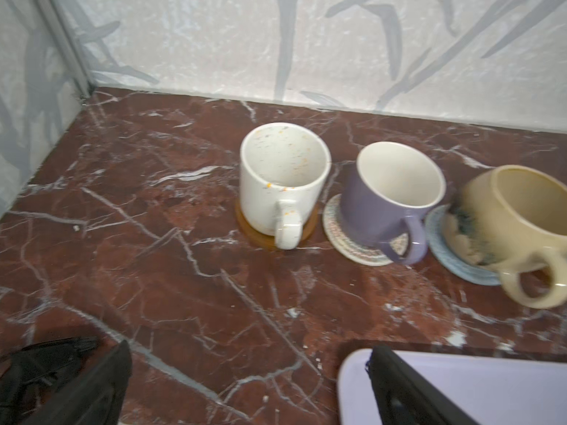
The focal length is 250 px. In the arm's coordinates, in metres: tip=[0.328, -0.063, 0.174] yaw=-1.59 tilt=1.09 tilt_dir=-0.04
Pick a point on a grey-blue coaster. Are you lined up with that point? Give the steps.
Grey-blue coaster: pixel (476, 275)
Where the gripper would land, going straight down: (238, 390)
Gap right in the image ≈ 0.282 m
Gap up in the image ≈ 0.105 m
Image right, in the arm's axes = (cos(yaw), sin(yaw)) = (cos(-1.59), sin(-1.59)) = (-0.019, -1.000)
Image up, in the arm's axes = (-sin(yaw), cos(yaw)) = (1.000, -0.019)
Move = gap right * image right + gap up * image up = 0.282 * (-0.019, -1.000) + 0.105 * (1.000, -0.019) = (0.100, -0.284) m
Target = tip + move = (0.328, -0.063) + (0.100, -0.284) = (0.428, -0.347) m
Length of the move = sqrt(0.100^2 + (-0.284)^2) = 0.301 m
Lined up (within 0.02 m)? 0.301 >= 0.02, so no
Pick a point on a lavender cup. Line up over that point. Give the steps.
Lavender cup: pixel (395, 188)
Where the gripper would land, going straight down: (238, 390)
Gap right in the image ≈ 0.187 m
Gap up in the image ≈ 0.189 m
Image right, in the arm's axes = (cos(yaw), sin(yaw)) = (cos(-1.59), sin(-1.59)) = (-0.019, -1.000)
Image up, in the arm's axes = (-sin(yaw), cos(yaw)) = (1.000, -0.019)
Move = gap right * image right + gap up * image up = 0.187 * (-0.019, -1.000) + 0.189 * (1.000, -0.019) = (0.185, -0.191) m
Target = tip + move = (0.328, -0.063) + (0.185, -0.191) = (0.513, -0.254) m
Length of the move = sqrt(0.185^2 + (-0.191)^2) = 0.266 m
Lined up before the move (within 0.02 m)? 0.266 >= 0.02, so no
